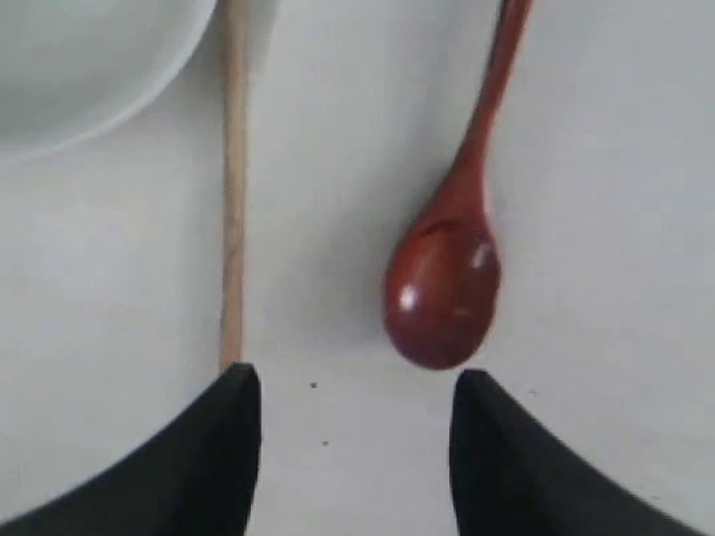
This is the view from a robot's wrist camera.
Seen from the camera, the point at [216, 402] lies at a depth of 99 mm.
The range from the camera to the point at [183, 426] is 91 mm.
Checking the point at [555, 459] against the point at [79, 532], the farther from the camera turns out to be the point at [555, 459].
